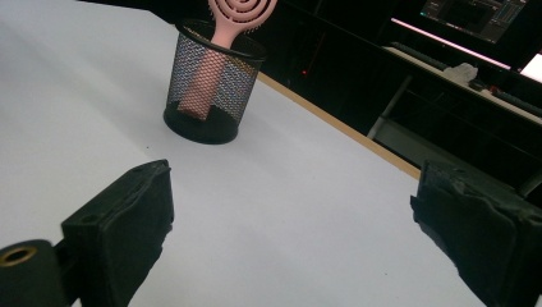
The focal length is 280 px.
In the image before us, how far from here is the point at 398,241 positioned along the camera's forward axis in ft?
0.88

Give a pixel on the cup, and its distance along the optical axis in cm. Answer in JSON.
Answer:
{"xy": [207, 79], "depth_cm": 24.9}

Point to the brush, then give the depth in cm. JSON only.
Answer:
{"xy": [239, 14], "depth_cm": 28.7}

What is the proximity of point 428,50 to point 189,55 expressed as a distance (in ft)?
5.15

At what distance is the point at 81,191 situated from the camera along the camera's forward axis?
0.617ft

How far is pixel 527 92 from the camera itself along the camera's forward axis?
1.30 m

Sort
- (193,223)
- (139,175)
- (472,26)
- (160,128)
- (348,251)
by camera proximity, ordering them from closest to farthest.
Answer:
(139,175) < (193,223) < (348,251) < (160,128) < (472,26)

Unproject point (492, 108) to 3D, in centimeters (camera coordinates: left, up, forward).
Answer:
(-75.7, 15.4, 93.9)

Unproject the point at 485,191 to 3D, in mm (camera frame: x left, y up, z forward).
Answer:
(-53, -9, 68)

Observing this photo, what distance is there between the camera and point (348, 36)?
3.717ft

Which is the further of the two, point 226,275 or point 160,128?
point 160,128

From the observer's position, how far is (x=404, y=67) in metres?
1.06

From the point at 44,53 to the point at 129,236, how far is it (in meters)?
0.36

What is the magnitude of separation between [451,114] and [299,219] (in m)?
1.70

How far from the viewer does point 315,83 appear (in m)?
1.89

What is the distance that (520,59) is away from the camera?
1.27 metres

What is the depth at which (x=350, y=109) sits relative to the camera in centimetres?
176.7

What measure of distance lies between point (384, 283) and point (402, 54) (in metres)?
1.33

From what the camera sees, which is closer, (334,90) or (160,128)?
(160,128)
